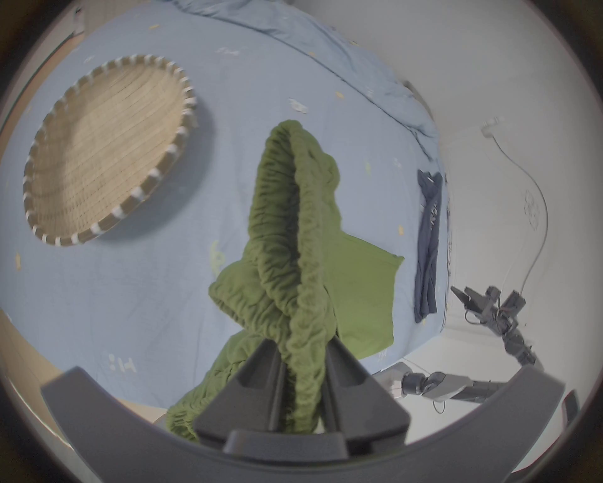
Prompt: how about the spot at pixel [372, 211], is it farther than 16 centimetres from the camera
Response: yes

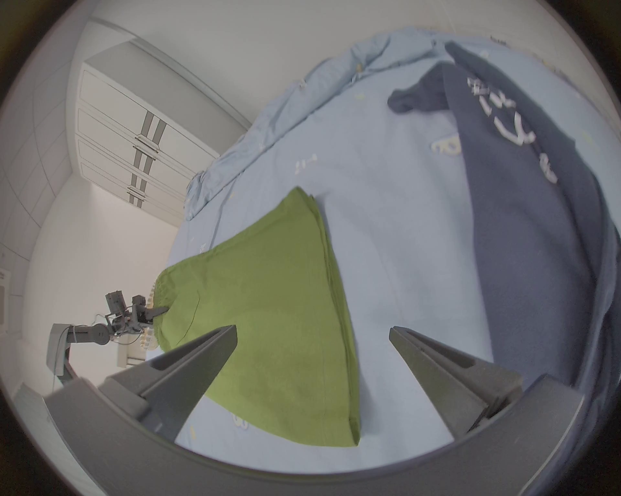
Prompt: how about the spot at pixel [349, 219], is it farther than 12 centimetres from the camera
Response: yes

